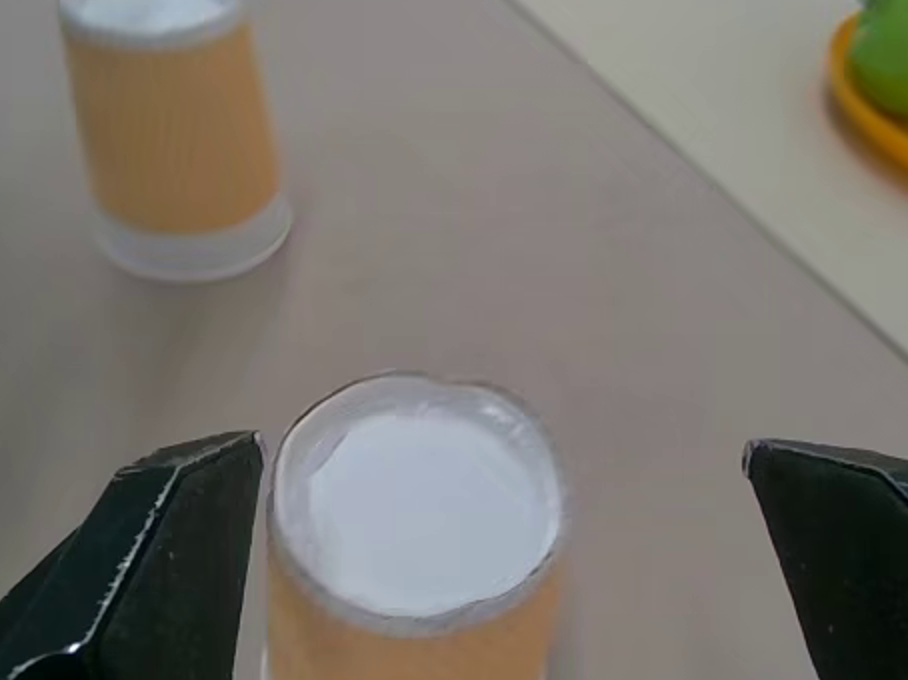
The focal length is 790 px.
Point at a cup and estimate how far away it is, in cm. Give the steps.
Pixel: (165, 77)
Edge pixels: (81, 133), (264, 102)
Apparent size = √((264 - 81)² + (133 - 102)²) = 186 px
Real size ≈ 5.9 cm
Distance from the camera = focal length · real size / apparent size = 790 · 5.9 / 186 = 25.1 cm
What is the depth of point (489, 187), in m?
0.341
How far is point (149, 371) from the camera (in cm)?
25.7
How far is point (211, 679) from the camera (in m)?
0.077
